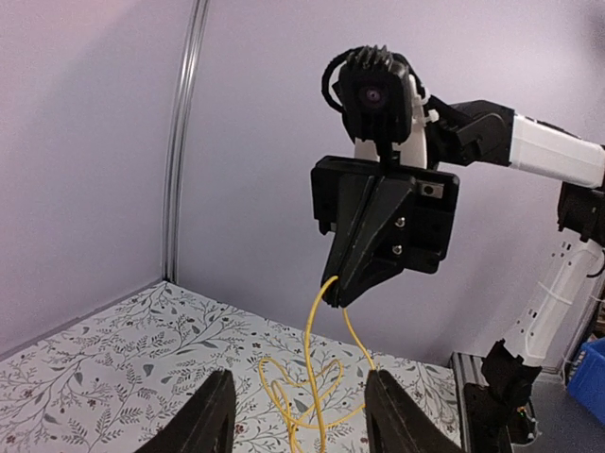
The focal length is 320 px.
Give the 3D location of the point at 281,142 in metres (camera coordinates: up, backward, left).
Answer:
(0.167, -0.665, 0.038)

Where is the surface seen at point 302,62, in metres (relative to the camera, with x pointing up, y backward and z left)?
(0.334, -0.620, -0.005)

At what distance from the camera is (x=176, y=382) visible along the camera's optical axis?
436 millimetres

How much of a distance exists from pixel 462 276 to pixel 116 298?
761 millimetres

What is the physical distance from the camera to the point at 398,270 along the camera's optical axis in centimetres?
20.4

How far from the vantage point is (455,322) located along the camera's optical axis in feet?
2.029

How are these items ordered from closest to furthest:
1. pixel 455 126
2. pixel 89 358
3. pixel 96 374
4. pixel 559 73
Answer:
pixel 455 126 → pixel 96 374 → pixel 89 358 → pixel 559 73

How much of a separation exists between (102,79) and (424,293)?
0.772m

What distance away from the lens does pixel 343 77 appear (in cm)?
15.7

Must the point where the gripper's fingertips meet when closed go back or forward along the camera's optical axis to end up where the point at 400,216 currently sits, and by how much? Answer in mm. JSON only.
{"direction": "forward", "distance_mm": 82}

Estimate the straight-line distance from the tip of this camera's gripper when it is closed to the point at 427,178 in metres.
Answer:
0.155

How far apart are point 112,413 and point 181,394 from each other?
0.359ft

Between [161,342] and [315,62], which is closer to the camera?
[161,342]

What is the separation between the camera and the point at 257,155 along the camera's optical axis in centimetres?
68.8

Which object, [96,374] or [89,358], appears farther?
[89,358]

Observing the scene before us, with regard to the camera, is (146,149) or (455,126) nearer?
(455,126)

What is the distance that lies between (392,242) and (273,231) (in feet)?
1.715

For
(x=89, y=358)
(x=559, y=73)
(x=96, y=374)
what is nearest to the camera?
(x=96, y=374)

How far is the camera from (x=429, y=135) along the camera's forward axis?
0.273 metres

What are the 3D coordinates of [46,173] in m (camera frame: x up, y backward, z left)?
(0.084, -0.430, 0.431)

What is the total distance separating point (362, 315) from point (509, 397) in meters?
0.371

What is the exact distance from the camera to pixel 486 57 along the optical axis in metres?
0.501

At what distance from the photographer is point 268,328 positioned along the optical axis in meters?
0.640

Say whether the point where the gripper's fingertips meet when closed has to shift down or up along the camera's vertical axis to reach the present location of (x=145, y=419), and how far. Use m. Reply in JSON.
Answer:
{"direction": "down", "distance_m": 0.218}

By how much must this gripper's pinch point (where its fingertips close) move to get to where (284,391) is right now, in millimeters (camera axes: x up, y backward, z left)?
(-218, -373, 25)

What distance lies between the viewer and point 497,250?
56.8 centimetres

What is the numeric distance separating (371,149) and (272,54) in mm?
536
